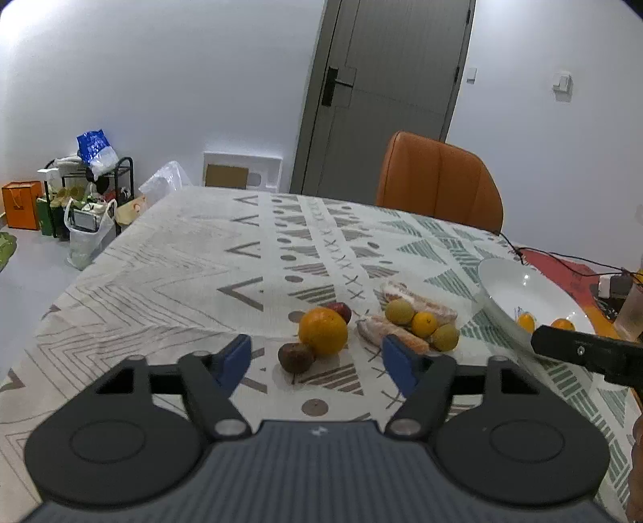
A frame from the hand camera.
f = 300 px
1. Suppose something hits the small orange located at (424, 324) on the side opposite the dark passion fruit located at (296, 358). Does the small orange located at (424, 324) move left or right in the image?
left
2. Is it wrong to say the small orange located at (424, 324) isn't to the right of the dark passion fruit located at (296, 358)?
yes
